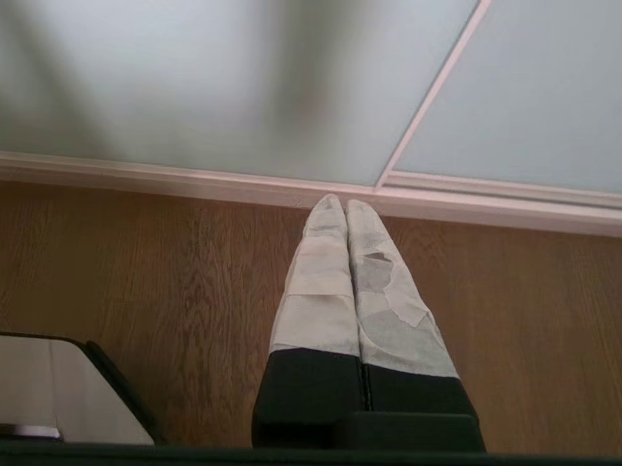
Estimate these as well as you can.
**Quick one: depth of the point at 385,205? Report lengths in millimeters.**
856 mm or so.

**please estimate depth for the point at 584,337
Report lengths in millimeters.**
875 mm, roughly.

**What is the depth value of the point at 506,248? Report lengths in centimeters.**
Roughly 91.1 cm from the viewpoint.

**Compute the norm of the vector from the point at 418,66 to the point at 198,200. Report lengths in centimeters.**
Close to 49.3 cm.

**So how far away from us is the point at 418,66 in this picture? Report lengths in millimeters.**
525 mm from the camera.

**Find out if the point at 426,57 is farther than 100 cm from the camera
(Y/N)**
N

